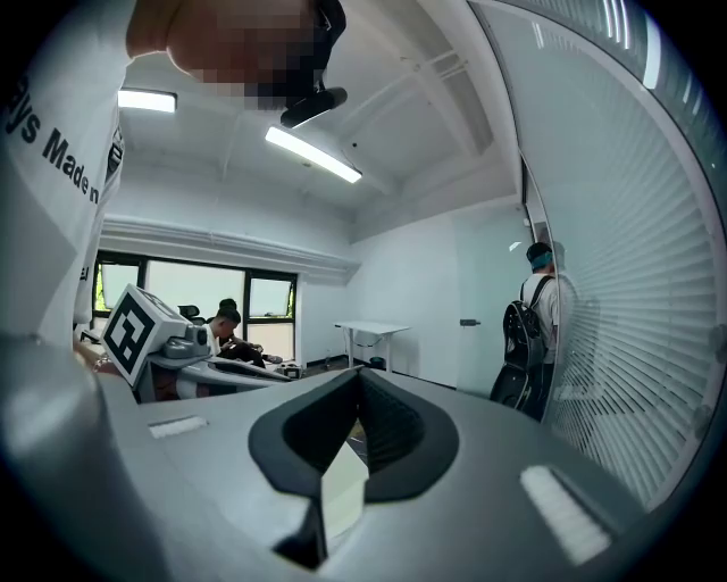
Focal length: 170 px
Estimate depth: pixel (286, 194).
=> Around 264.4 centimeters
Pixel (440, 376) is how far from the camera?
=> Around 199.0 centimeters
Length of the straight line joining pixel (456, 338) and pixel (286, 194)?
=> Around 338.2 centimeters
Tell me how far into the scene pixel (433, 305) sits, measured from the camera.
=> Around 218.8 centimeters
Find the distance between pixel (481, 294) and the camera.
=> Around 164.7 centimeters
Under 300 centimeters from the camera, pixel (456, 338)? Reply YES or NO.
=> YES
